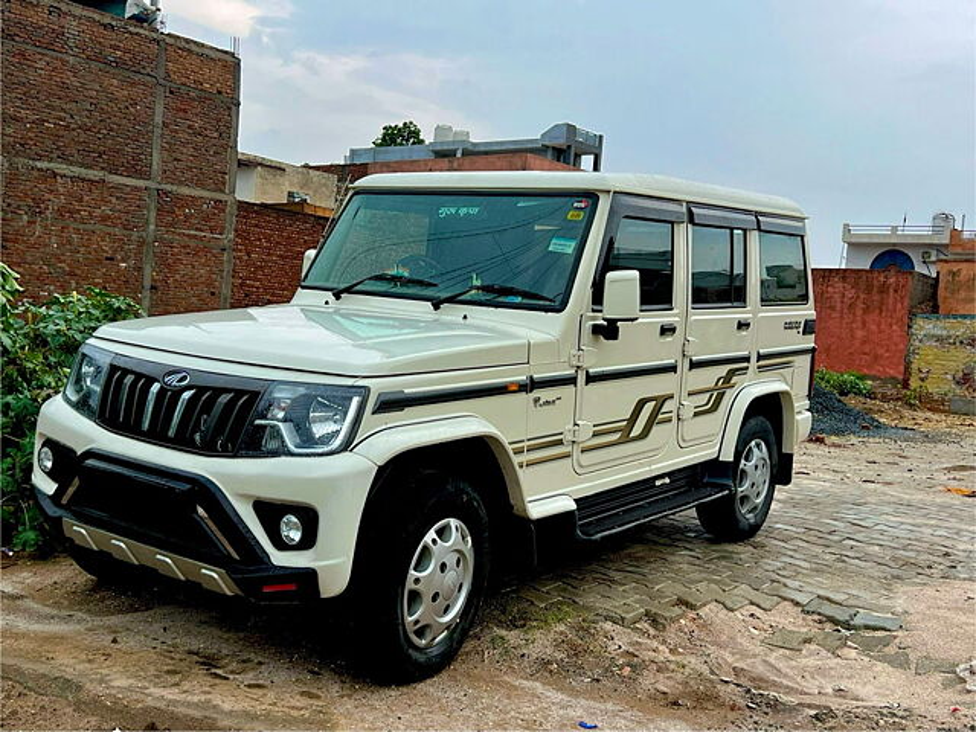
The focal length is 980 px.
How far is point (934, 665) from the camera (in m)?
5.221
